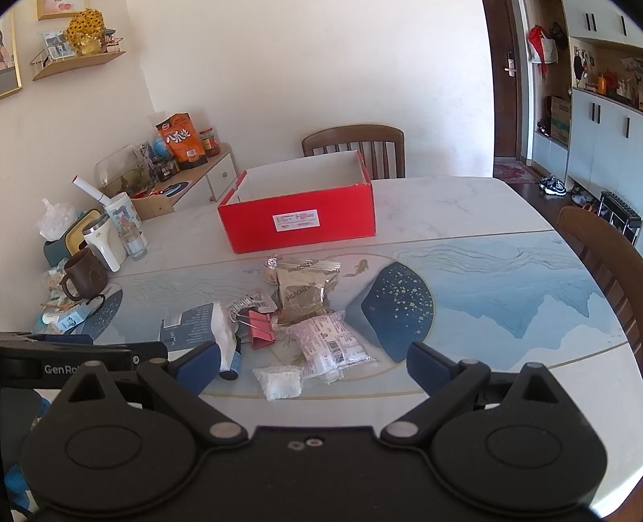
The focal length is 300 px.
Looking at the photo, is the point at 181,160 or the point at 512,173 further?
the point at 512,173

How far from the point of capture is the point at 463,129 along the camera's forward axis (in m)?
1.15

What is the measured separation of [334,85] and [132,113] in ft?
3.02

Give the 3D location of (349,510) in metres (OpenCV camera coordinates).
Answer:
(0.006, 0.038, 0.036)

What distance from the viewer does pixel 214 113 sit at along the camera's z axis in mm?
1214

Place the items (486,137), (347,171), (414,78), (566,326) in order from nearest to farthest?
1. (566,326)
2. (347,171)
3. (414,78)
4. (486,137)

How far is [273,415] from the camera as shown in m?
0.31

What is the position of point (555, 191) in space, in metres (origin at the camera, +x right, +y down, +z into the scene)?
(2.058, -0.706, 1.871)

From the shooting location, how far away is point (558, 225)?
1.632 feet

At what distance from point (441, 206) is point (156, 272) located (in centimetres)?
63.8

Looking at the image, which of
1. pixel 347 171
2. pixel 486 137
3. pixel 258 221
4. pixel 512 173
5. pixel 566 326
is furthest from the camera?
pixel 512 173

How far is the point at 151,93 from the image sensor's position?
1.13 meters

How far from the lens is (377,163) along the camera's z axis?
4.110 feet

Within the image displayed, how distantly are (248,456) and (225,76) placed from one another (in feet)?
4.76

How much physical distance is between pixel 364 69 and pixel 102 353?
4.365ft

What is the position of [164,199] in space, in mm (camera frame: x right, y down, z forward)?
(-476, -236, 850)

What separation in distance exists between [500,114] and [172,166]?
2964 mm

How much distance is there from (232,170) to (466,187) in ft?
3.53

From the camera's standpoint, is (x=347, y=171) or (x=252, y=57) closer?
(x=347, y=171)

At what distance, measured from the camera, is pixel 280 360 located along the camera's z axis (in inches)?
14.42

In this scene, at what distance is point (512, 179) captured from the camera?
7.263 feet

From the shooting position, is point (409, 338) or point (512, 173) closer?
point (409, 338)

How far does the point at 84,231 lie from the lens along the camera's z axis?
1.912 ft
